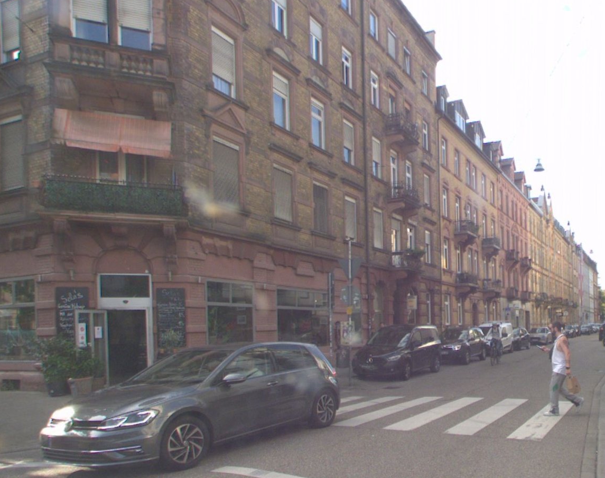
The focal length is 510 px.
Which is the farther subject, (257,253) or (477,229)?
(477,229)

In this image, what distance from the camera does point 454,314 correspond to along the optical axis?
110ft

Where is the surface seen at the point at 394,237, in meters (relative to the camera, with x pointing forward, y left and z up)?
(27.16, -4.99, 0.17)

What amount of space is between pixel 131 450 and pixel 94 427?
449mm

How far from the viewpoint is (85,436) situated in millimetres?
6044

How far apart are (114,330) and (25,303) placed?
11.3 ft

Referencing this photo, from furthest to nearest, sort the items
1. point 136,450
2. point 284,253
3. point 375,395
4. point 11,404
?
point 284,253
point 11,404
point 375,395
point 136,450

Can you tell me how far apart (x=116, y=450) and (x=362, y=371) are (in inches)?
436

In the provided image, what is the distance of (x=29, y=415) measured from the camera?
1137 centimetres

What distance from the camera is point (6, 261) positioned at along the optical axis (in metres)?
16.8

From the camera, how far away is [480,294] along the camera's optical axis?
38.7 metres

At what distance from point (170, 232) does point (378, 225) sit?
1285 centimetres

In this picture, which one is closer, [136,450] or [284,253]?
[136,450]

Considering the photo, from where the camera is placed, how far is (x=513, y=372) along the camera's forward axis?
52.6 feet

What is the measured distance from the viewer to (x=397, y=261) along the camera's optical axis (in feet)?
89.4

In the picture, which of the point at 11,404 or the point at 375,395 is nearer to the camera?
the point at 375,395

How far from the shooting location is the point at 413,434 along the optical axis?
6.97 m

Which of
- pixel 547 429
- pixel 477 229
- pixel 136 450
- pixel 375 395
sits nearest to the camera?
pixel 136 450

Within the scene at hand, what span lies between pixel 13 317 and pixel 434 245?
852 inches

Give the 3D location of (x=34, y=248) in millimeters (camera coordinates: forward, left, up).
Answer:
(15952, 6666, -408)

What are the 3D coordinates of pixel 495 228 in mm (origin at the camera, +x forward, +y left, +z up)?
(43424, -17008, 1260)

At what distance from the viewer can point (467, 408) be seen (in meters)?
9.11

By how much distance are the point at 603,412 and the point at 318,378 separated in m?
5.13
